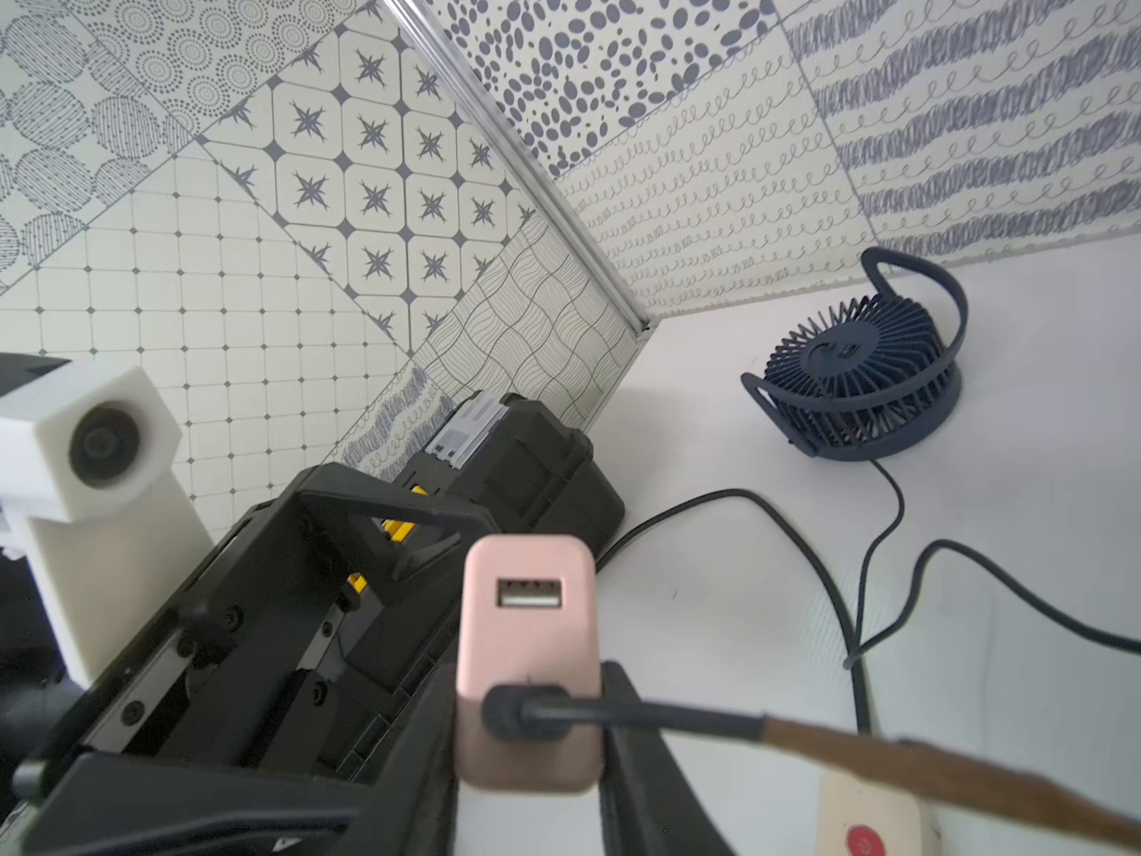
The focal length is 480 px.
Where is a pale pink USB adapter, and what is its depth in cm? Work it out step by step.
Pixel: (528, 634)
Edge pixels: (458, 663), (599, 663)
Size in the image = 599 - 458 = 141 px
Real size ≈ 2.2 cm
Depth = focal length · real size / size in the image = 480 · 2.2 / 141 = 7.5 cm
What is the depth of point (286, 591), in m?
0.17
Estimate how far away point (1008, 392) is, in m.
0.36
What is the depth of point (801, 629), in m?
0.36
